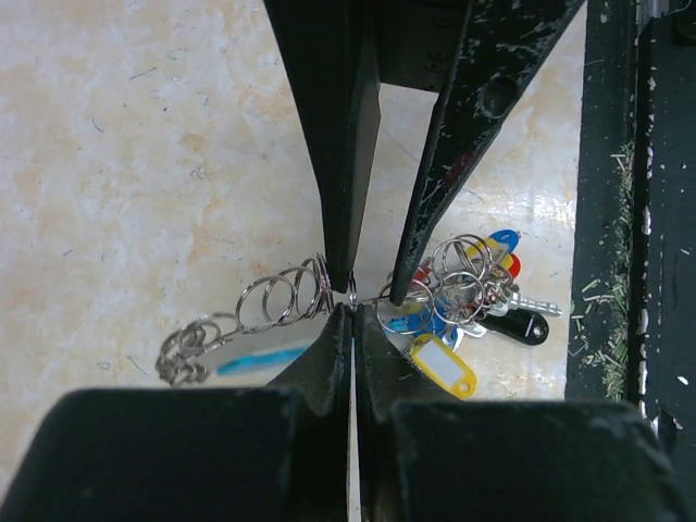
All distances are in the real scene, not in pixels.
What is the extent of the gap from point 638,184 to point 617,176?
0.015 meters

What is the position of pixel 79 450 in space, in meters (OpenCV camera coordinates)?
(-0.021, 0.014, 0.032)

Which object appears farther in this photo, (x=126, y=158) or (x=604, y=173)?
(x=126, y=158)

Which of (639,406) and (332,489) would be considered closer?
(332,489)

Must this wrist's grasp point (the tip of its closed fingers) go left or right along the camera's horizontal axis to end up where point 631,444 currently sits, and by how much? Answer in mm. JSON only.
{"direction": "right", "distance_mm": 20}

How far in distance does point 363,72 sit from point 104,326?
0.285m

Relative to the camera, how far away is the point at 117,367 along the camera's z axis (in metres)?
0.299

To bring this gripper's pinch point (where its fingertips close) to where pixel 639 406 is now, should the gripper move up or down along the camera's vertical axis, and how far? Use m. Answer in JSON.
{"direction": "down", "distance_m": 0.067}

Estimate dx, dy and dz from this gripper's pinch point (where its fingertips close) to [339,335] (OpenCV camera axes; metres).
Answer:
(-0.005, 0.001, -0.035)

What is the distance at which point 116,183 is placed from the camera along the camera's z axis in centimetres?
32.3

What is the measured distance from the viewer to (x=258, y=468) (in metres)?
0.031

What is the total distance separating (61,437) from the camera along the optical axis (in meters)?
0.032

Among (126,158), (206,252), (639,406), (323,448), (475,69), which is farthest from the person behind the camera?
(126,158)

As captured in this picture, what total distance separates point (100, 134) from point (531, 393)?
1.200 ft

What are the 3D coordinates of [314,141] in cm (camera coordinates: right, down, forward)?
(-1.0, -3.2, 11.3)

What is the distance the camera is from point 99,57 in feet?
1.129

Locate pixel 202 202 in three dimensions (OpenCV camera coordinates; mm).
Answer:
(-111, -43, 311)

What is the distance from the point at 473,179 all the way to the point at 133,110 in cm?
26.6

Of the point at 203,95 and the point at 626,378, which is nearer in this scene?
the point at 626,378

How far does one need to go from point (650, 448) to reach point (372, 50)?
0.108 meters

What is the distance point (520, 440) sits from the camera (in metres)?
0.032

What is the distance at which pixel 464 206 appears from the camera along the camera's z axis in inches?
11.23

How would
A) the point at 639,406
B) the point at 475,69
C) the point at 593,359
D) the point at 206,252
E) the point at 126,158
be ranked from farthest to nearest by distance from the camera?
1. the point at 126,158
2. the point at 206,252
3. the point at 593,359
4. the point at 639,406
5. the point at 475,69

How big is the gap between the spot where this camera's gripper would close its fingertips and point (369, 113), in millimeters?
67

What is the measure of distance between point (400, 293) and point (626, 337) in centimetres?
21.1

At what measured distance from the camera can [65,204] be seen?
326mm

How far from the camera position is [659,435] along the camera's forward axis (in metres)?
0.247
